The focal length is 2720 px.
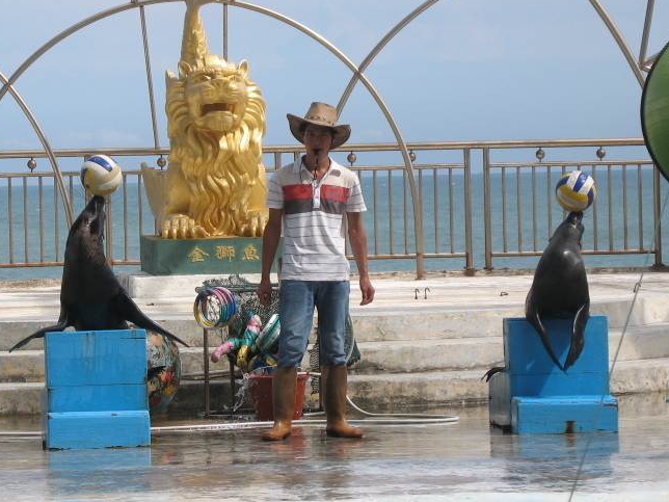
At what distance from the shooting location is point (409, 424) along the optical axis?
16485 millimetres

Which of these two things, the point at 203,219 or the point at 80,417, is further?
the point at 203,219

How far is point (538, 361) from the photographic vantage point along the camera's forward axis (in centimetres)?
1540

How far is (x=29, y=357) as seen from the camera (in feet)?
62.1

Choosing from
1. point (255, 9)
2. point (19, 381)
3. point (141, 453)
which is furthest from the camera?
point (255, 9)

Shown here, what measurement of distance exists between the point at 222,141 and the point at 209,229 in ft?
2.84

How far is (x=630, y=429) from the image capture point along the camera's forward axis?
50.7 feet

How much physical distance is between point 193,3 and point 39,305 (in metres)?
3.21

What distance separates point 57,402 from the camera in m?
14.8

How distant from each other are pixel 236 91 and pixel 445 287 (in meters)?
3.87

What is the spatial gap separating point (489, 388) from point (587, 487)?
5.15 metres

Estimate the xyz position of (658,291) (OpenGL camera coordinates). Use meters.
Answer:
(2.75, -0.34, -23.20)

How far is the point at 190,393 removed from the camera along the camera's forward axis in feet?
59.7

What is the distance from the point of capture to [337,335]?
49.4 feet

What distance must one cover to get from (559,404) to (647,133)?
173cm

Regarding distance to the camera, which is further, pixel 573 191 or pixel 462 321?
pixel 462 321

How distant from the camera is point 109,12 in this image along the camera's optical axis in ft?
88.7

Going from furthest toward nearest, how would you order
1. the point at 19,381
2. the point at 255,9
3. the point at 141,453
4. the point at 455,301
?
the point at 255,9 → the point at 455,301 → the point at 19,381 → the point at 141,453

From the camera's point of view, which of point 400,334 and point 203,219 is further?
point 203,219

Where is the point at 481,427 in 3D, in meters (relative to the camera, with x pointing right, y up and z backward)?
(0.87, -1.05, -16.17)

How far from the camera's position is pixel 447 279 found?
29984 millimetres

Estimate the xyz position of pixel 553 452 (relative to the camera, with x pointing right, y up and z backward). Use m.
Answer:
(1.09, -1.01, -13.60)

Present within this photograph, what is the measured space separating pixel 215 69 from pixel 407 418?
752 cm
